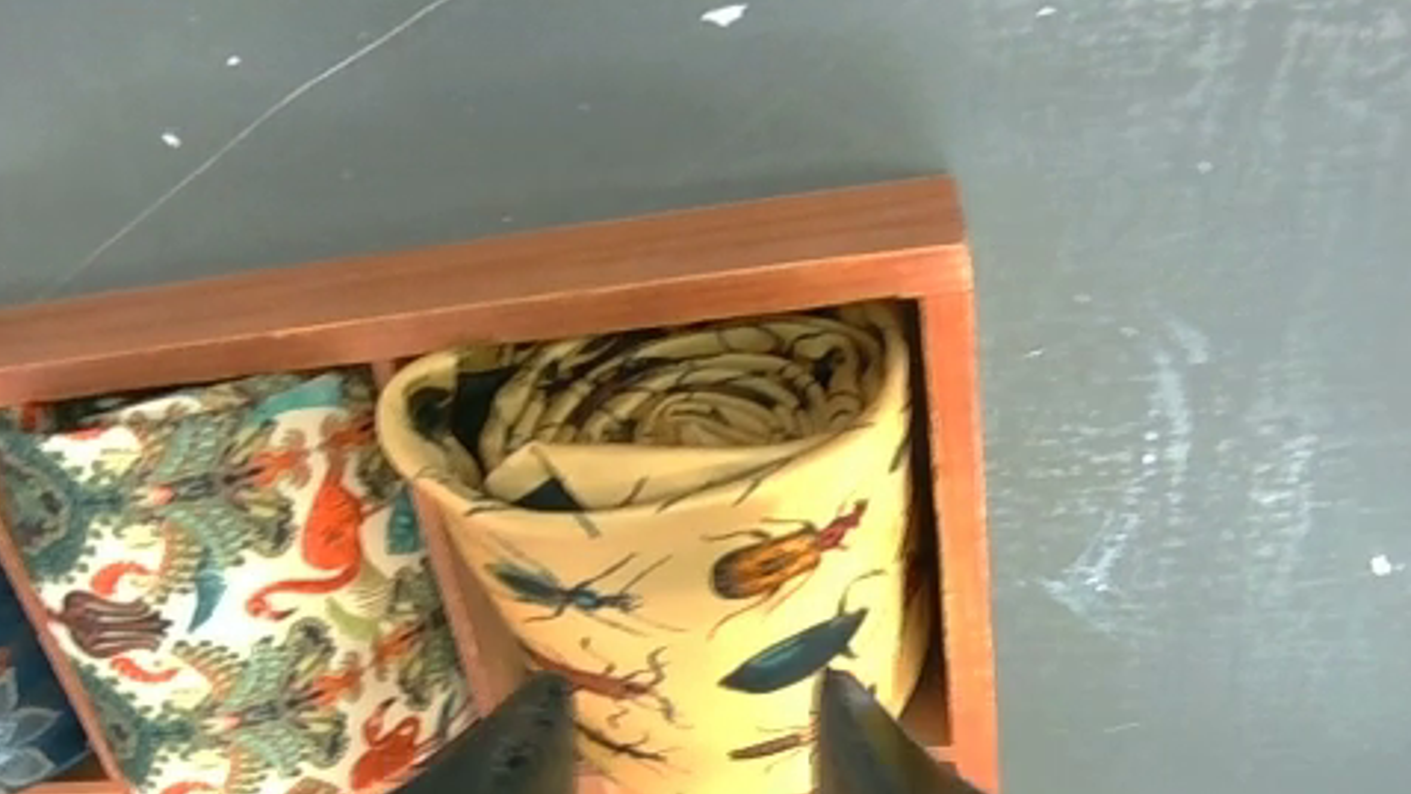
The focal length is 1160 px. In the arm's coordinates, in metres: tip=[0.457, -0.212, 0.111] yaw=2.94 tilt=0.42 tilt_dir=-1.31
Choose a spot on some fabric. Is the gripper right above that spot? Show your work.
Fabric: pixel (677, 506)
Going straight down, the gripper lands at: (721, 611)
Gap right in the image: about -0.006 m
Gap up in the image: about 0.018 m
Image right, in the arm's axes = (cos(yaw), sin(yaw)) = (cos(2.94), sin(2.94)) = (-0.980, 0.200)
Image up, in the arm's axes = (-sin(yaw), cos(yaw)) = (-0.200, -0.980)
Move = gap right * image right + gap up * image up = -0.006 * (-0.980, 0.200) + 0.018 * (-0.200, -0.980) = (0.002, -0.019) m
New position = tip + move = (0.457, -0.212) + (0.002, -0.019) = (0.459, -0.231) m
Distance to move = sqrt(0.002^2 + (-0.019)^2) = 0.019 m
Lined up (within 0.02 m)? 0.019 < 0.02, so yes
